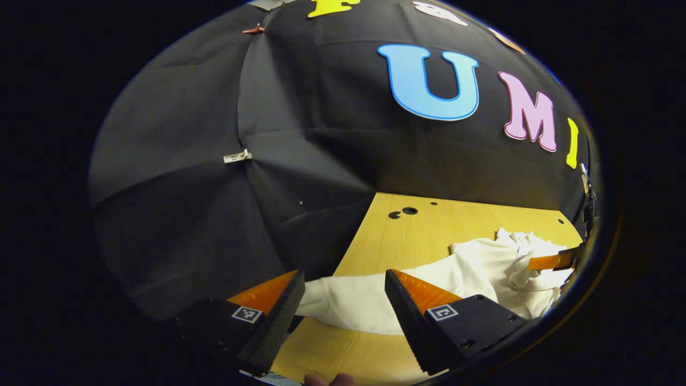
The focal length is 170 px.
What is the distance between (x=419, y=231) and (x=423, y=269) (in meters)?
0.15

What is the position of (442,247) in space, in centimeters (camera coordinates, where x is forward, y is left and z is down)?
(34.2, -23.8, 13.5)

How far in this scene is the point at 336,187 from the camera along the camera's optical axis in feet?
2.02

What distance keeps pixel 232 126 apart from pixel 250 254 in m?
0.45

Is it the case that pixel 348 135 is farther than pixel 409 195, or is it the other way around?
pixel 409 195

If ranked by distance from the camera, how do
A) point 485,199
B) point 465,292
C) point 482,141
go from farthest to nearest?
1. point 485,199
2. point 482,141
3. point 465,292

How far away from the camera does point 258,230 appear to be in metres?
0.50

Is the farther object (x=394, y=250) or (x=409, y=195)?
(x=409, y=195)

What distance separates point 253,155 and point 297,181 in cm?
18.1

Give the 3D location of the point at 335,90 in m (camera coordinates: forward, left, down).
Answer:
(0.439, 0.022, -0.379)

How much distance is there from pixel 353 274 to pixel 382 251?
0.312ft

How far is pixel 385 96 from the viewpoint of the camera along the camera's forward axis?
0.42m

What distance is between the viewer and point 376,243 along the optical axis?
0.38 meters

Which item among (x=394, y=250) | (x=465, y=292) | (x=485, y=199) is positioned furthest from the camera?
(x=485, y=199)

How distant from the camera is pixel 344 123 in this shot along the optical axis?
19.75 inches

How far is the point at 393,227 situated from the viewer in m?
0.44

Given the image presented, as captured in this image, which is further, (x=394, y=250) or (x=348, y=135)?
(x=348, y=135)

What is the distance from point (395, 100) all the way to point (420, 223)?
16.55 inches

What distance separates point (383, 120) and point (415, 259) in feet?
1.46

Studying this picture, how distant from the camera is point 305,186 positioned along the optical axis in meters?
0.59

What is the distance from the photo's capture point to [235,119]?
0.40 metres

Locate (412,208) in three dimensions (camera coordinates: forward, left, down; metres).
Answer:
(0.540, -0.237, 0.041)

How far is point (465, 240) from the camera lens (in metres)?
0.35
